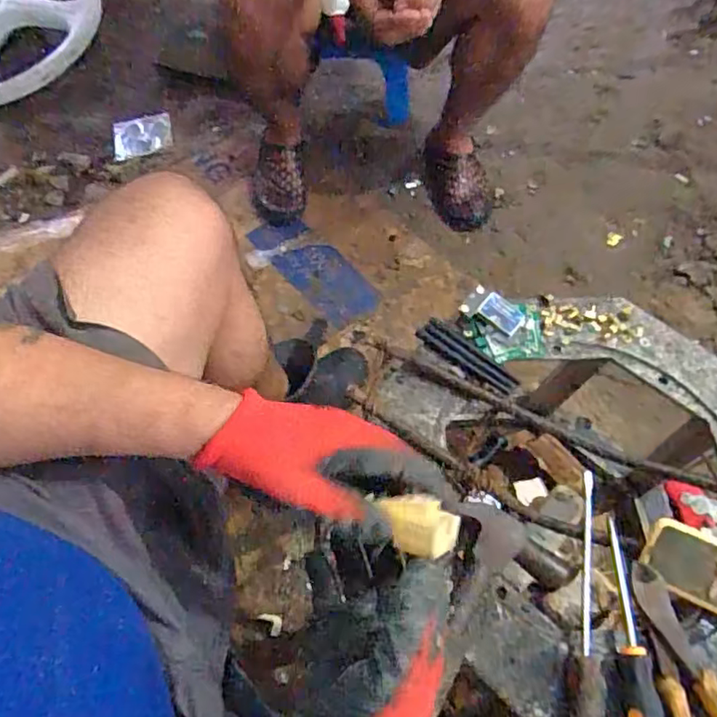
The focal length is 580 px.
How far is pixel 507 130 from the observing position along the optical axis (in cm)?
124.4

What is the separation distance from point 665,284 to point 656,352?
2.025 feet

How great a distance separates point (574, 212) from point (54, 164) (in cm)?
106.8

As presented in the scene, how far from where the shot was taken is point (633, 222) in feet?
3.82

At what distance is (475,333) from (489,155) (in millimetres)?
793

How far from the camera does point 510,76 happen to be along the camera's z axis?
101.5 cm

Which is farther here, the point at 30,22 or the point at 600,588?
the point at 30,22

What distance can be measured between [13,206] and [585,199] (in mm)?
1142

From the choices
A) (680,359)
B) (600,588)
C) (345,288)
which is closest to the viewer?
(680,359)

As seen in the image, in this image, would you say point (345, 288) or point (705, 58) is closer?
point (345, 288)

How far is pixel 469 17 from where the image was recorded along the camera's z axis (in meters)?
0.94

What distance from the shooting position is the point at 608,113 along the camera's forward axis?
1.29 meters

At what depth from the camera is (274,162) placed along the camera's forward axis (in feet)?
3.61

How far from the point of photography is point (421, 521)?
364 millimetres

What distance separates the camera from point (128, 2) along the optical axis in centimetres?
139.1

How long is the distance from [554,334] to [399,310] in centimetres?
45.8

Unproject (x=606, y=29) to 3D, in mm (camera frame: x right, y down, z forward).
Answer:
(598, -798, 1415)

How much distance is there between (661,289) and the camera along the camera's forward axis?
3.654 ft

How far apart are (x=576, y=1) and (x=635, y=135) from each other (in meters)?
0.47

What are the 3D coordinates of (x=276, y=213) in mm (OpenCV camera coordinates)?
(-156, -274, 1077)

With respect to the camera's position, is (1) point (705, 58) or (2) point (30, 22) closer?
(2) point (30, 22)

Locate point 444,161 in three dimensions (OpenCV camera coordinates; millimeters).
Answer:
(167, -388, 1138)

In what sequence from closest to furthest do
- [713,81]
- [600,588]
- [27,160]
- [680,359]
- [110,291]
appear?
[110,291], [680,359], [600,588], [27,160], [713,81]
